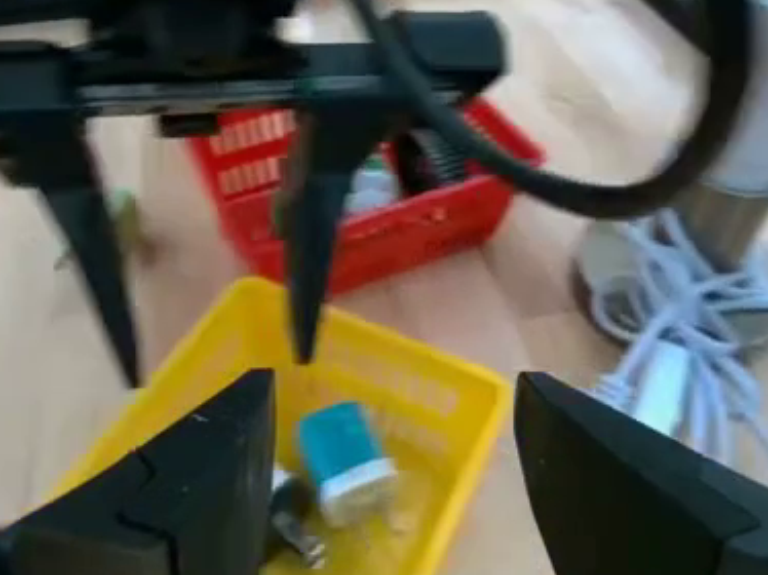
(1) How much more must the gripper move forward for its fingers to be level with the red plastic basket @ (x=399, y=237)? Use m. Just the number.
Solution: 0.207
(2) Which direction and how far sideways to align the fingertips with the red plastic basket @ (x=399, y=237)? Use m. Just the number. Count left as positive.
Solution: -0.020
